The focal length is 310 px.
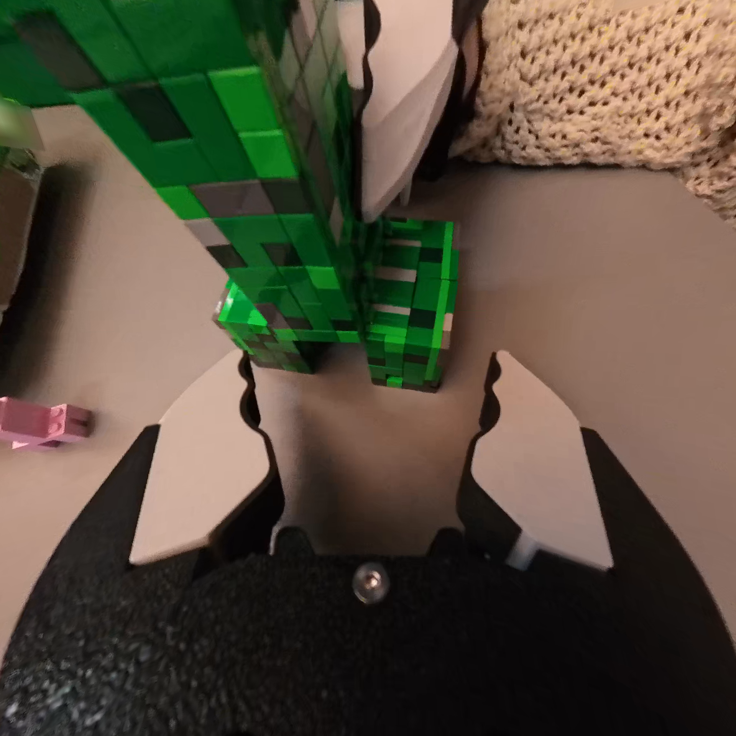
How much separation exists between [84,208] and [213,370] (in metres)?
0.243

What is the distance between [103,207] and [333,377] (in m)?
0.233

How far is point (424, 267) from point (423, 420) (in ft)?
0.236

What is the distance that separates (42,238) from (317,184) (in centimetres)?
28.4

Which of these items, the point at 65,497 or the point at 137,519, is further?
the point at 65,497

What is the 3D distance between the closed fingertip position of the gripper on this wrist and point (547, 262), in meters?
0.127

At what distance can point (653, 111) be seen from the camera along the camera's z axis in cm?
18.4

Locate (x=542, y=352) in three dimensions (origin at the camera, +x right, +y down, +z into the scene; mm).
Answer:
(92, -8, 163)

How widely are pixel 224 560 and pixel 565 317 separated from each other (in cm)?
18.7

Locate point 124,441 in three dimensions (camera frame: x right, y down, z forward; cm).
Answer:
(-12.5, 3.8, 15.9)

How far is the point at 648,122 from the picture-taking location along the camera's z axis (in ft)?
0.614

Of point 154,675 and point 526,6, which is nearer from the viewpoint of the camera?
point 154,675

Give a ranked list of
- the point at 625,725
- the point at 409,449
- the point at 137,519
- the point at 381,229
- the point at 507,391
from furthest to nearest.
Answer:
1. the point at 409,449
2. the point at 381,229
3. the point at 507,391
4. the point at 137,519
5. the point at 625,725

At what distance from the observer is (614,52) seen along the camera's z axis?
0.171m

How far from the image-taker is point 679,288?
17.2 cm

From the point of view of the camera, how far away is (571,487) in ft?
0.227

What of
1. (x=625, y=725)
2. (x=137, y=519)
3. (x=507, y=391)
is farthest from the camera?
(x=507, y=391)

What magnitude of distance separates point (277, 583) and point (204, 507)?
25 millimetres

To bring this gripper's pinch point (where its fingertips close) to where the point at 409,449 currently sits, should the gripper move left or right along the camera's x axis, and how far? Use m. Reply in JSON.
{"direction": "right", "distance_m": 0.020}

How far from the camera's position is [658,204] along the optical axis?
0.646 feet

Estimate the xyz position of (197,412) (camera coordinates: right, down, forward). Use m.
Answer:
(-0.049, 0.013, 0.089)

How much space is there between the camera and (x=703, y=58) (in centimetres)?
16.8

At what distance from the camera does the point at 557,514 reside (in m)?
0.064

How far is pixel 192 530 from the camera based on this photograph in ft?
0.198

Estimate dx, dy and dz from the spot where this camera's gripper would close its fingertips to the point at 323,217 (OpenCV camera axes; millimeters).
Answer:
(-10, -25, -75)

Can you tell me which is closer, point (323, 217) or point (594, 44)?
point (323, 217)

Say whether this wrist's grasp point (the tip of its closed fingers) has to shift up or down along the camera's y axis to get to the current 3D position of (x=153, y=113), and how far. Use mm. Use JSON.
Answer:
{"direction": "up", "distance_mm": 32}
